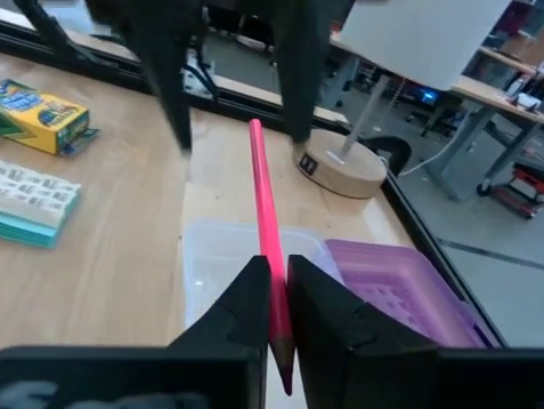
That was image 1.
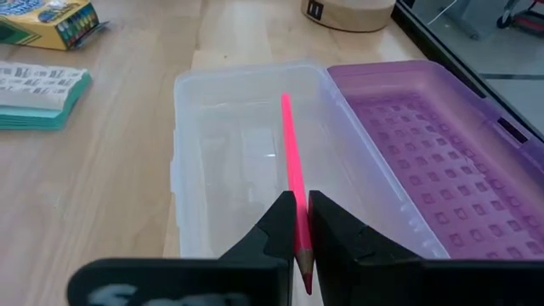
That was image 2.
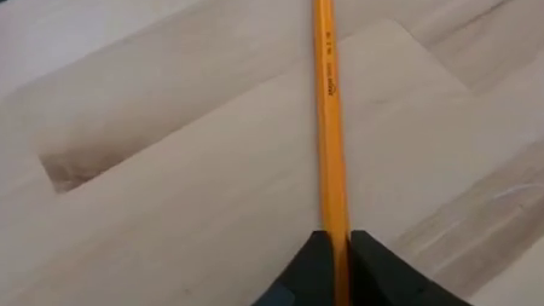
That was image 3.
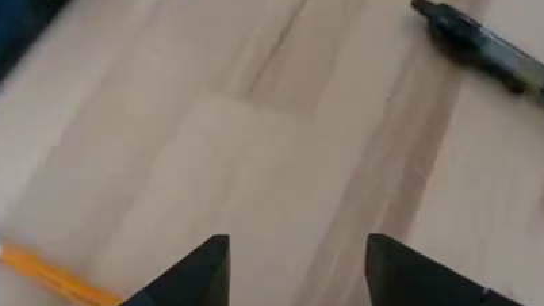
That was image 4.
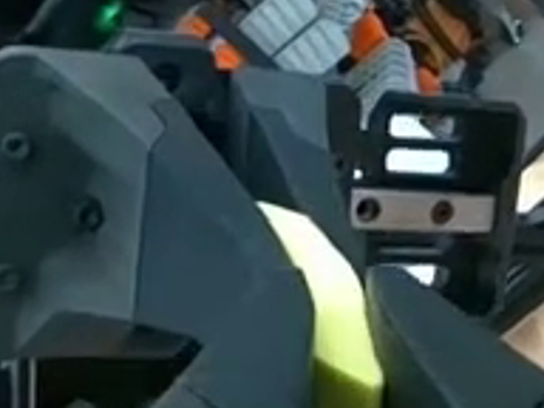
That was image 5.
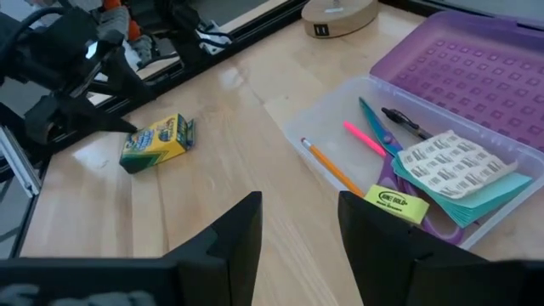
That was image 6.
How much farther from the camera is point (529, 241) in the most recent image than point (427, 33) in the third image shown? 7 centimeters.
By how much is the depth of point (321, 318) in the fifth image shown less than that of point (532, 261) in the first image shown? 248 centimeters.
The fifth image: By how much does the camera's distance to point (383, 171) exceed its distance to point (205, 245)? 9 centimeters.
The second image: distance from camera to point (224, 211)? 19 centimeters.
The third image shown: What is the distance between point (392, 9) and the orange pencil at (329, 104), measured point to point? 5 centimeters.
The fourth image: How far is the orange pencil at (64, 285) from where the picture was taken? 15 centimeters.
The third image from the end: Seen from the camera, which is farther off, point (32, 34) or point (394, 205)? Point (32, 34).
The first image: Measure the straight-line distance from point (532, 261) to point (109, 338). 299 centimeters.
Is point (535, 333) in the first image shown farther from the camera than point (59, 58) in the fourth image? Yes.
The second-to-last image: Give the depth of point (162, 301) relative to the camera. 14 centimeters.
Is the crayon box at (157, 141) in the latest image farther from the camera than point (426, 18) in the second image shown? No.
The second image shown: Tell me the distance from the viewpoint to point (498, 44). 235 centimeters.
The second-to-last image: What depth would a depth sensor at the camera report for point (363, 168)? 22 centimeters.
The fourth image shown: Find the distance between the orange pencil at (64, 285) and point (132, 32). 11 centimeters.
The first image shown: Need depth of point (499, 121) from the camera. 329 centimeters.
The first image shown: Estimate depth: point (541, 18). 404 centimeters.
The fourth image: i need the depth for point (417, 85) 17 centimeters.
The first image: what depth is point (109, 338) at 24 centimeters.
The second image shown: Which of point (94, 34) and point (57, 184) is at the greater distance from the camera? Point (94, 34).
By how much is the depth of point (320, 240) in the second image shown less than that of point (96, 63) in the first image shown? 43 centimeters.
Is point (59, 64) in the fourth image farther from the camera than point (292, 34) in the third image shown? Yes.
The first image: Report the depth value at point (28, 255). 26 centimeters.
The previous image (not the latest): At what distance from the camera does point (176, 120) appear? 15 centimeters.
